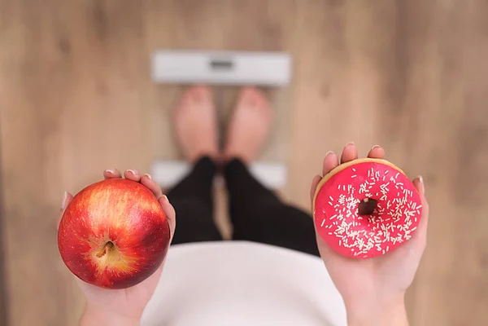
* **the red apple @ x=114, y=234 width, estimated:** 8 cm
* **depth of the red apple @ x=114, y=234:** 48 cm
